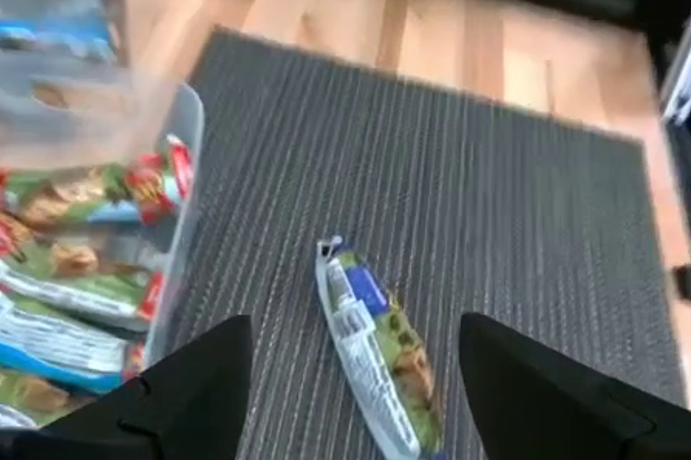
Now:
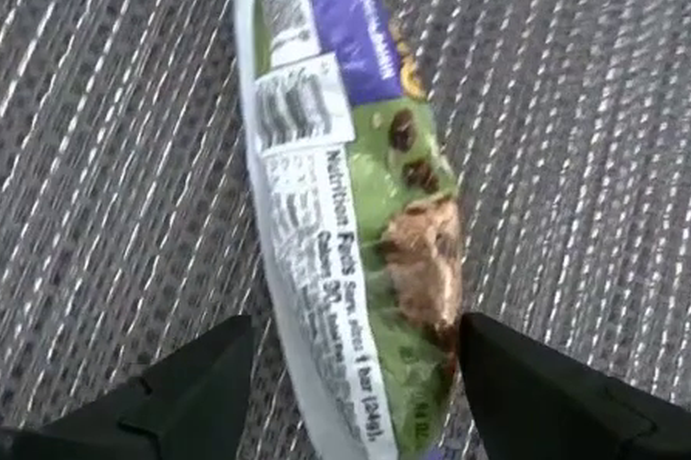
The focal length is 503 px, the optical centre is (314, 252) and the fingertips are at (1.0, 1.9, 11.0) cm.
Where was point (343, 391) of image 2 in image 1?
[394, 429]
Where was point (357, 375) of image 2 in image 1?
[398, 420]
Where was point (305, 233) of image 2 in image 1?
[365, 369]
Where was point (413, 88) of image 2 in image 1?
[395, 306]
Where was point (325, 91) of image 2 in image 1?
[361, 313]
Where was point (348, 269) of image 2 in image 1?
[385, 380]
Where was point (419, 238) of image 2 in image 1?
[411, 363]
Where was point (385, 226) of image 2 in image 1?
[396, 361]
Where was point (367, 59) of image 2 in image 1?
[374, 298]
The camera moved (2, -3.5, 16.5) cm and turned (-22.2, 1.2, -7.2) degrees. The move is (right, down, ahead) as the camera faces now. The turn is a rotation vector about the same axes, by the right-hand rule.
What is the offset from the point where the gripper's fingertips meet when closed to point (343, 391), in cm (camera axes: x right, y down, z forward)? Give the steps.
Match in image 1: (394, 429)
Lens distortion: small
Without the rotation = (394, 429) rotated by (22.2, -1.2, 7.2) degrees = (369, 235)
Shift in y = 235 - 391 = -156 px
Pixels from centre = 235 - 252 = -17 px
Depth = (focal length × move down - pixels from centre × move ahead) / shift = (503 × (-3.5) - (-17) × 16.5) / (-156) = (-1760.5 - (-280.5)) / (-156) = -1480 / (-156) = 9.5 cm
Right of the camera = (x - centre x) × depth / focal length = (343 - 314) × 9.5 / 503 = 0.5 cm
Down from the camera = (y - centre y) × depth / focal length = (391 - 252) × 9.5 / 503 = 2.6 cm
Offset = (right, down, depth) - fingertips = (0.5, 2.6, 9.5) - (1.0, 1.9, 11.0) = (-0.5, 0.7, -1.5) cm
Would closing now pinch that exact spot? yes
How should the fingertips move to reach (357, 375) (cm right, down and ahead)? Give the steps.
Match in image 1: (398, 420)
Lens distortion: small
Without the rotation = (398, 420) rotated by (22.2, -1.2, 7.2) degrees = (374, 227)
Shift in y = 227 - 375 = -148 px
Pixels from centre = 227 - 252 = -25 px
Depth = (focal length × move down - pixels from centre × move ahead) / shift = (503 × (-3.5) - (-25) × 16.5) / (-148) = (-1760.5 - (-412.5)) / (-148) = -1348 / (-148) = 9.1 cm
Right of the camera = (x - centre x) × depth / focal length = (357 - 314) × 9.1 / 503 = 0.8 cm
Down from the camera = (y - centre y) × depth / focal length = (375 - 252) × 9.1 / 503 = 2.2 cm
Offset = (right, down, depth) - fingertips = (0.8, 2.2, 9.1) - (1.0, 1.9, 11.0) = (-0.2, 0.3, -1.9) cm
Would closing now pinch that exact spot? yes
